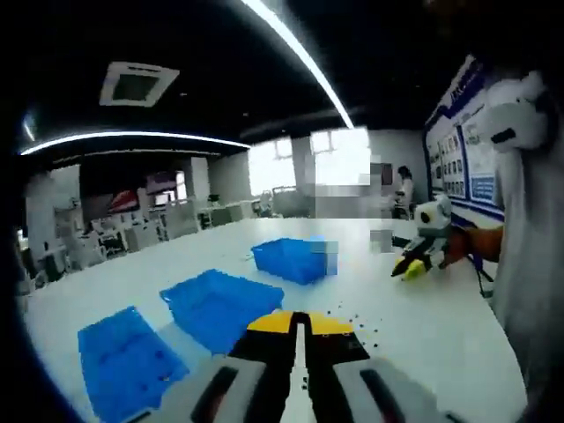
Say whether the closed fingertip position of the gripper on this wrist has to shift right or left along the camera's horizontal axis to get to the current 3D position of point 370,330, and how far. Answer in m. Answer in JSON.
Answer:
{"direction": "right", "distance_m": 0.106}

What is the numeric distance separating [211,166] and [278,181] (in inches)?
108.67

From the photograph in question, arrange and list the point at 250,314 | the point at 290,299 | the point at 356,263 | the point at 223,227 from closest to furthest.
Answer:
the point at 250,314 → the point at 290,299 → the point at 356,263 → the point at 223,227

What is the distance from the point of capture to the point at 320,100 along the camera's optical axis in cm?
305.2

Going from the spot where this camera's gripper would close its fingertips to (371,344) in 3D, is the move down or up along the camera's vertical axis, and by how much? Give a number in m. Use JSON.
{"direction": "down", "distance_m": 0.094}

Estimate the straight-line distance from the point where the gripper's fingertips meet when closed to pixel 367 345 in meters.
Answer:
0.146

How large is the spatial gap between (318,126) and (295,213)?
10.860 feet

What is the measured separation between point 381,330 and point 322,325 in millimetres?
179

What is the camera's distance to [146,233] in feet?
7.176

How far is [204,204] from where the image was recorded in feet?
14.663

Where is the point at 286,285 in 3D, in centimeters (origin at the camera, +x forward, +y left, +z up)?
(36.3, 1.7, -11.5)

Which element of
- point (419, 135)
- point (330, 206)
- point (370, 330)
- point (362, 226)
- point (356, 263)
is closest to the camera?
point (370, 330)

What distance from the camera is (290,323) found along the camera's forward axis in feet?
0.311

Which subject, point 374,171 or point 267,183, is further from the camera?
point 267,183

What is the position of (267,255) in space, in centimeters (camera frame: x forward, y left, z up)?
(40.8, 6.2, -5.8)

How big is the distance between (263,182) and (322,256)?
5349 mm

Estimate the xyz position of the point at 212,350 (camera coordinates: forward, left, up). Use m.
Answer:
(0.169, 0.098, -0.143)

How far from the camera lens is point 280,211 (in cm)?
228.2

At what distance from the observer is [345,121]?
376.8 cm

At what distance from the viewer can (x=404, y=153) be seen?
372.2 cm

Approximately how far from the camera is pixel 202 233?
38.01 inches

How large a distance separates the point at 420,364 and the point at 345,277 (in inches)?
10.02

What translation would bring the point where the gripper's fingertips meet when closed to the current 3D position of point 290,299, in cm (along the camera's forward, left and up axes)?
(19.0, 0.6, -7.4)

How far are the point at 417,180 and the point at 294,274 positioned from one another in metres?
4.616

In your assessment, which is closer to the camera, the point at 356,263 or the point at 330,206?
the point at 356,263

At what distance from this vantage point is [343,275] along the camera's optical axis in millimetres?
388

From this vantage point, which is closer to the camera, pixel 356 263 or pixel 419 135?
pixel 356 263
